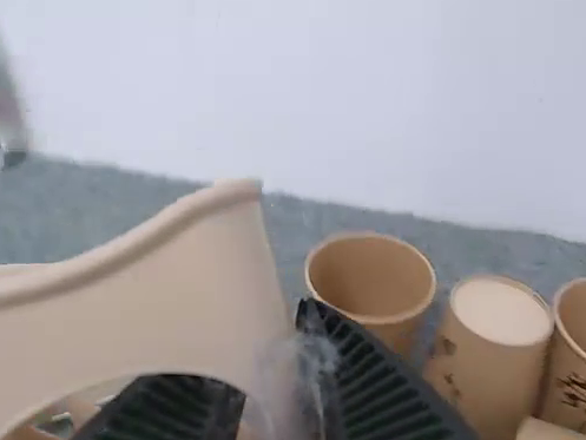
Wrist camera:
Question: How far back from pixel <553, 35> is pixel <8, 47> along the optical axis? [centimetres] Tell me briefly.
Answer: That's about 13.3 centimeters.

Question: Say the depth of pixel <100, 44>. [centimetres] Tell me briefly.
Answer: Roughly 48.7 centimeters from the viewpoint.

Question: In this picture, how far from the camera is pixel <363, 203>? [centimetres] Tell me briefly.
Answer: It's about 49.3 centimeters away.

